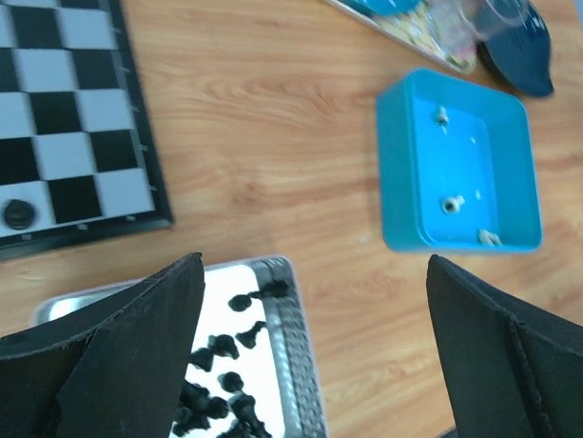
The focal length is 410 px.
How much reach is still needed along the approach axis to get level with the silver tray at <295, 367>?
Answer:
0.035 m.
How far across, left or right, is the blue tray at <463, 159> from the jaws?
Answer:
Right: 0.180 m.
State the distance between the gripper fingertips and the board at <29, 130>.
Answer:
0.245 m.
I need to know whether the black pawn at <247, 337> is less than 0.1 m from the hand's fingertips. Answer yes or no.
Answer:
No.
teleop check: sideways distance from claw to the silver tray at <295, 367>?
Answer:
Left: 0.018 m.
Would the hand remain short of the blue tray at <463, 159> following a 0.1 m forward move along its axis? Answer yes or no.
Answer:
Yes.
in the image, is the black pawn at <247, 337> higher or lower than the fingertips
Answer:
Lower.
